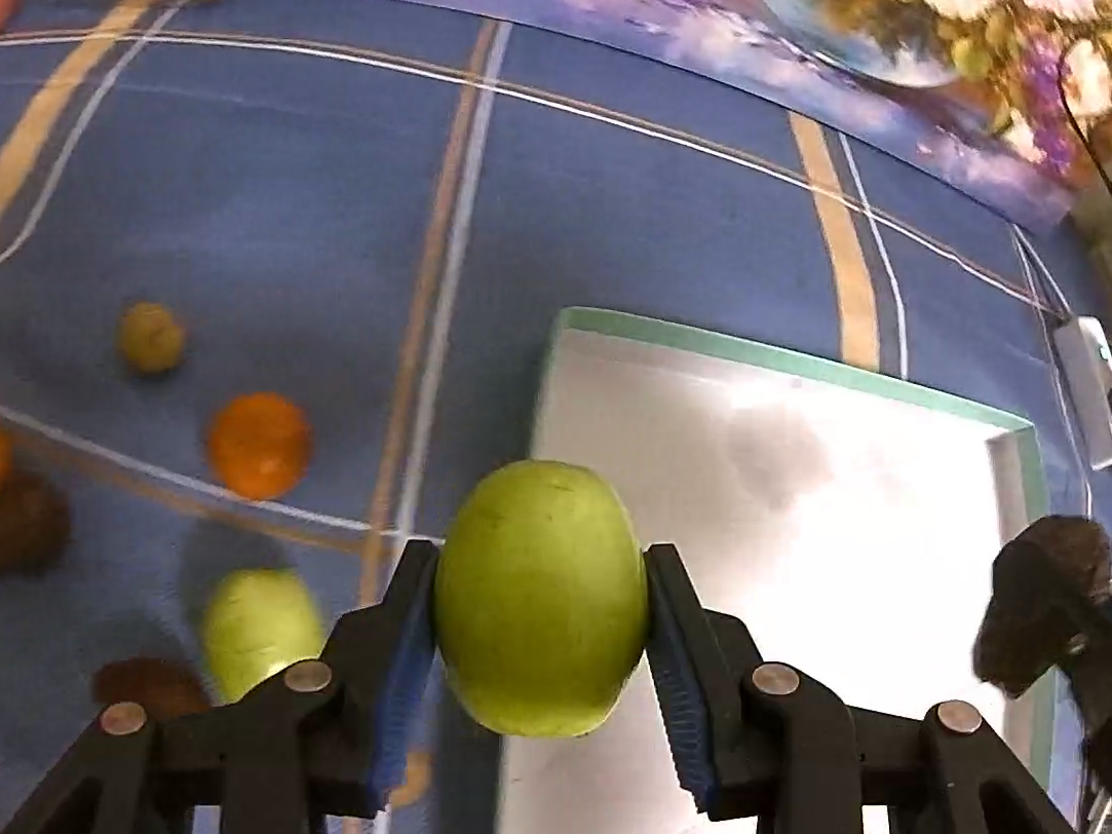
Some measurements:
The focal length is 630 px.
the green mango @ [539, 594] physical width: 4 cm
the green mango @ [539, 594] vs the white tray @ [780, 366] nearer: the green mango
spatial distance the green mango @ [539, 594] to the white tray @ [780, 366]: 19 cm
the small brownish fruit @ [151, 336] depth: 20 cm
